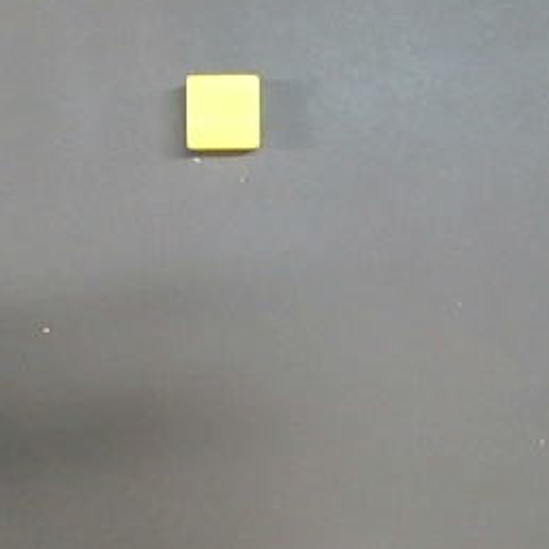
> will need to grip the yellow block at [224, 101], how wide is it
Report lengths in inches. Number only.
1.9
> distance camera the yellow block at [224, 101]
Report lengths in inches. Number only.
22.2
